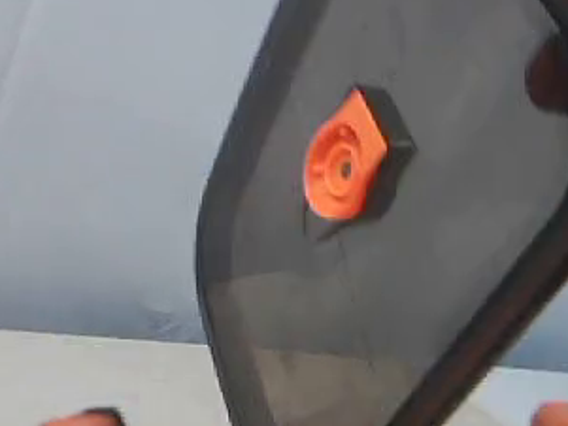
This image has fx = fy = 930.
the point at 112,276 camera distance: 0.884 m
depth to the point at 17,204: 0.808 m
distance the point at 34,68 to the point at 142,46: 0.096 m
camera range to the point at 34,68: 0.771 m
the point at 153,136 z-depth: 0.854 m
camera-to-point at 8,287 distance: 0.830 m
